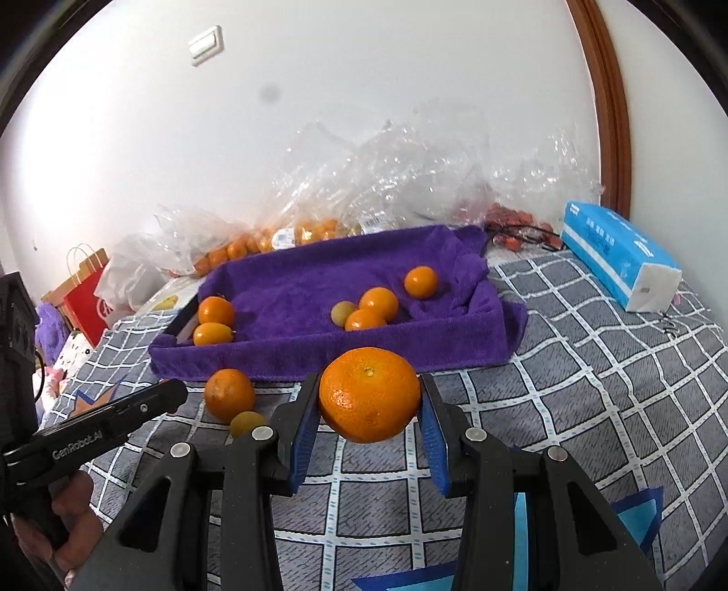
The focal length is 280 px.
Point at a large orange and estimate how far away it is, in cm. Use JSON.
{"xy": [370, 394], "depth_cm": 9.6}
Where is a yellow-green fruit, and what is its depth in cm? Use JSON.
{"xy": [246, 421], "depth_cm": 15.9}
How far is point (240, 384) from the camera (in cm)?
18.3
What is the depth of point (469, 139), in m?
0.272
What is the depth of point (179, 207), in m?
0.377
